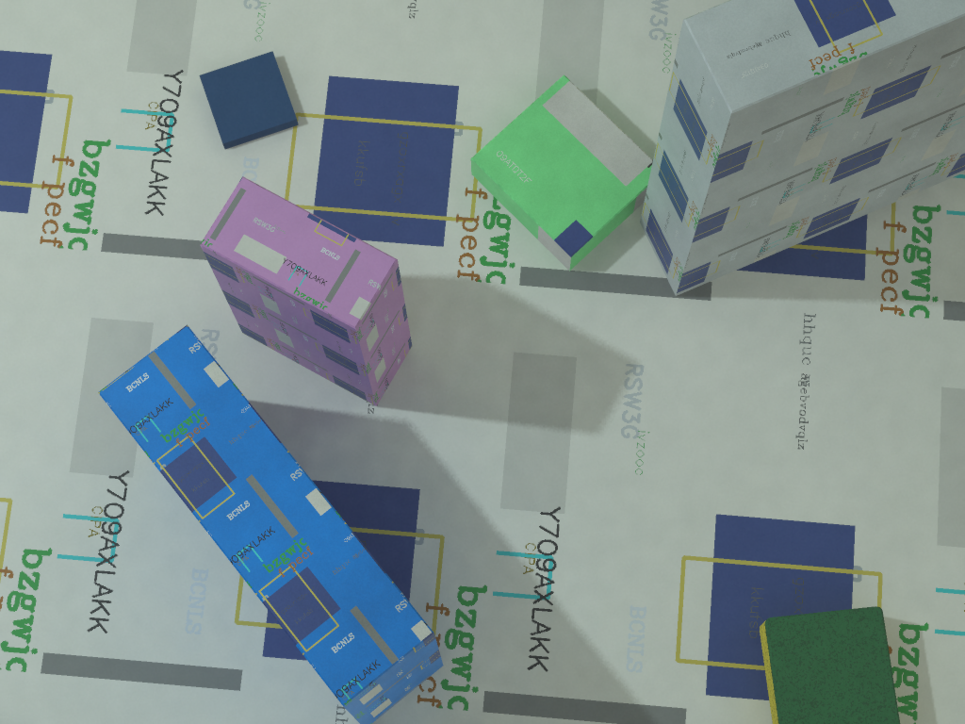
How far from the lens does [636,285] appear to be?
1155mm

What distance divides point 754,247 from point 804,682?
249 millimetres

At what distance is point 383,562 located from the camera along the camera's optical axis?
1.114 metres

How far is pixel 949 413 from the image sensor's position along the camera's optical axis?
1133 millimetres

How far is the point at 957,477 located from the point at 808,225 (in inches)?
6.66

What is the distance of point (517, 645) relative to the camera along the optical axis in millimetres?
1102

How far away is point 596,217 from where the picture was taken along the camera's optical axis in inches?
44.71

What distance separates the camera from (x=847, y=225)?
45.78 inches

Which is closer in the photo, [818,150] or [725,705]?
[818,150]

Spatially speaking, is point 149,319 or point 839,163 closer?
point 839,163

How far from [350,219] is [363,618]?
30.5 centimetres

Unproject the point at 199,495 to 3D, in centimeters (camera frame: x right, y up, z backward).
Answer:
(-14.0, -6.6, -96.4)

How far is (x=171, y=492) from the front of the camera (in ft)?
3.693

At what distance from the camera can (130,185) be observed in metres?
1.173

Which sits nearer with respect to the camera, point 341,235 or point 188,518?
point 341,235

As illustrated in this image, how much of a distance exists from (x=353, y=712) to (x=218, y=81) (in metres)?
0.409

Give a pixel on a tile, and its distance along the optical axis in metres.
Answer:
(249, 100), 1.176 metres

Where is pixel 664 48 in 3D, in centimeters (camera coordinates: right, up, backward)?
(11.2, 19.2, -119.3)
